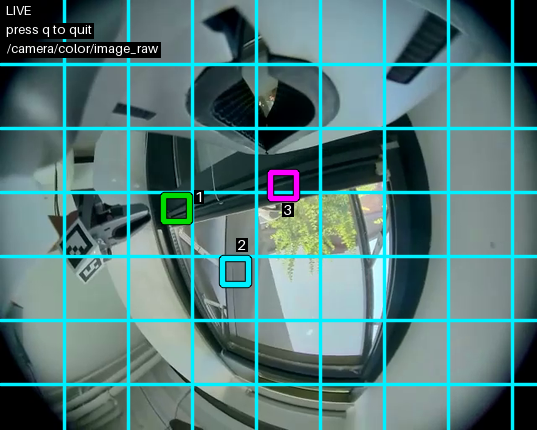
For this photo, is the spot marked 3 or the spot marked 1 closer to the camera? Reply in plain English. Looking at the spot marked 3 and the spot marked 1, the camera sits closer to the spot marked 3.
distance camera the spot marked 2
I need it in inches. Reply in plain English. The depth of the spot marked 2 is 26.5 inches.
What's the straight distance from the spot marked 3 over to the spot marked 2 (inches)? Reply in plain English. The spot marked 3 and the spot marked 2 are 24.2 inches apart.
